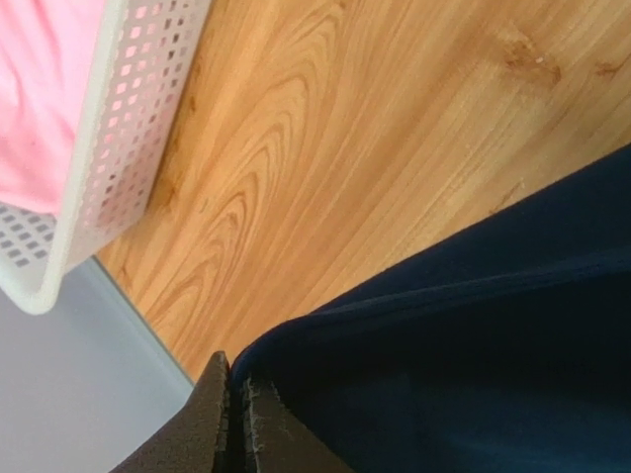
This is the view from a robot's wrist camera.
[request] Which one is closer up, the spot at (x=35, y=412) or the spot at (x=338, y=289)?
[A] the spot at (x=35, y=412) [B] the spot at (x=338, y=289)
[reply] [B] the spot at (x=338, y=289)
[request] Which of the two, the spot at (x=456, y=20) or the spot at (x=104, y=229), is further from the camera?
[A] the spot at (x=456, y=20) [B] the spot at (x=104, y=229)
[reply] [B] the spot at (x=104, y=229)
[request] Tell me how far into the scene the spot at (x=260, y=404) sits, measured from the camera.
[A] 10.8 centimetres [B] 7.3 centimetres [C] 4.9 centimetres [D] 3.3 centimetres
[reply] [A] 10.8 centimetres
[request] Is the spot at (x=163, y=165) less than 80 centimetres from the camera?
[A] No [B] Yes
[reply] [B] Yes
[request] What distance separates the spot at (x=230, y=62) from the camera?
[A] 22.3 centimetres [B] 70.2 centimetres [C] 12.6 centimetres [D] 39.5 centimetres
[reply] [D] 39.5 centimetres
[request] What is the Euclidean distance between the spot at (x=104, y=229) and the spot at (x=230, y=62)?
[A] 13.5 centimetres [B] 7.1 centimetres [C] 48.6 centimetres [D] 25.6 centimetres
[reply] [A] 13.5 centimetres
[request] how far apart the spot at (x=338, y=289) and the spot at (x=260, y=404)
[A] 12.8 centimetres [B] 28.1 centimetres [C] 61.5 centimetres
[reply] [B] 28.1 centimetres
